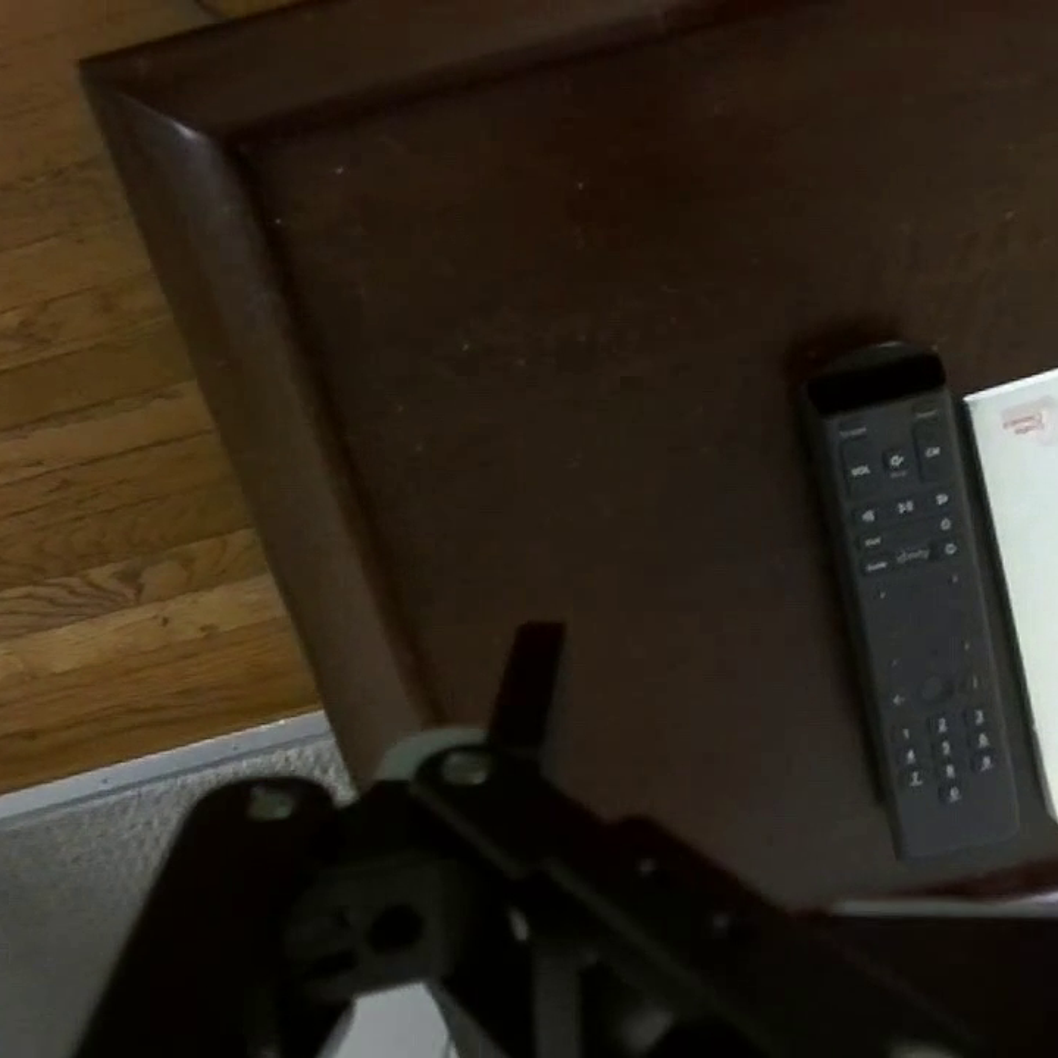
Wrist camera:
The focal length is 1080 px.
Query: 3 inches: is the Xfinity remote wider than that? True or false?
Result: false
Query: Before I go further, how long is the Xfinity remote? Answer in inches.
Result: around 7.6 inches
